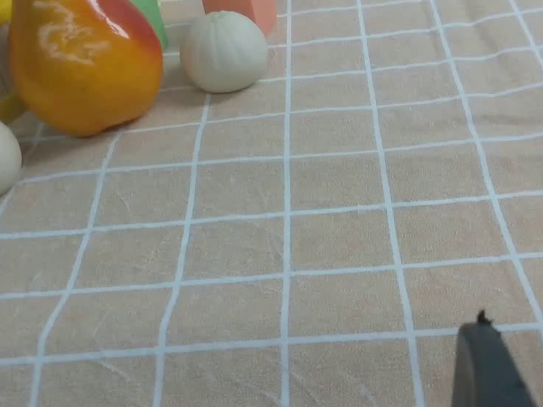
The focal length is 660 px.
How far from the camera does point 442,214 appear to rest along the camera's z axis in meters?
0.295

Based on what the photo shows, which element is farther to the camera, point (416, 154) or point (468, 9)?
point (468, 9)

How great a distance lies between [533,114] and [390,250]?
0.381 ft

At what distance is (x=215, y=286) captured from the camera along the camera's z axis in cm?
28.5

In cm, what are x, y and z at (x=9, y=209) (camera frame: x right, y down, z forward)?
(-13.2, 0.3, 34.1)

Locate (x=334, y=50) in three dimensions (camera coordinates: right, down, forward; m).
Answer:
(0.039, -0.094, 0.408)

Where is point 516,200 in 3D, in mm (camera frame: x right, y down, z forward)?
(109, -1, 294)

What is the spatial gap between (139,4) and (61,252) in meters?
0.177

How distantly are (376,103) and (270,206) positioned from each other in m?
0.092

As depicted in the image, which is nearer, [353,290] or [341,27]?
[353,290]

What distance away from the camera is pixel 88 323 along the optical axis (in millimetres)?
280

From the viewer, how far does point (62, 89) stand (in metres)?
0.345

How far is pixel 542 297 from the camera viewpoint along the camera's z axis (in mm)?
254

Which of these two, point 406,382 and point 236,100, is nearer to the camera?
point 406,382

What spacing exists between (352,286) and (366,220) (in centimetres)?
3.9

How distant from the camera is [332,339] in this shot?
0.839 feet

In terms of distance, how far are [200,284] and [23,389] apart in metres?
0.079

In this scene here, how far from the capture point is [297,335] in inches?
10.21

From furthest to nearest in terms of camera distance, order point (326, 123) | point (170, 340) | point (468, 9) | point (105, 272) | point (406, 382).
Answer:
1. point (468, 9)
2. point (326, 123)
3. point (105, 272)
4. point (170, 340)
5. point (406, 382)

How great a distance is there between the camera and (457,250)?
278 millimetres

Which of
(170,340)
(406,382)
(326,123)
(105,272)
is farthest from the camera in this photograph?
(326,123)

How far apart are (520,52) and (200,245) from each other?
0.214 metres

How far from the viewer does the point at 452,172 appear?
0.313 metres
